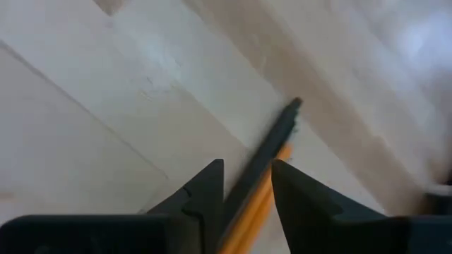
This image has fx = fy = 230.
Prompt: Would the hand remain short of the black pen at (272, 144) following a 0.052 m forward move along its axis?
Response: No

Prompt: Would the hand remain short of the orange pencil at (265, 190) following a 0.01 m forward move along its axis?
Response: Yes

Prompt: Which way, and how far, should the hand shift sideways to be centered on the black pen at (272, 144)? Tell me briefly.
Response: Around 0.019 m to the right.

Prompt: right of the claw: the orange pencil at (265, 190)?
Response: Yes

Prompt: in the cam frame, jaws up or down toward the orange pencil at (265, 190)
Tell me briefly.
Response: Down, as the camera sees it.

